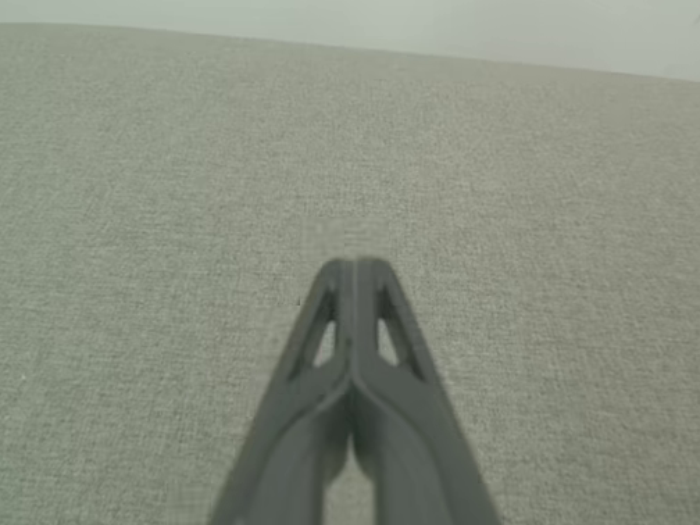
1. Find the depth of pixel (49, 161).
~29.6 cm
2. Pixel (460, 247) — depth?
~26.7 cm
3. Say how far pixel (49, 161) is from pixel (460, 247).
~18.4 cm
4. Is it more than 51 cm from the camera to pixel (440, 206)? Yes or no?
no
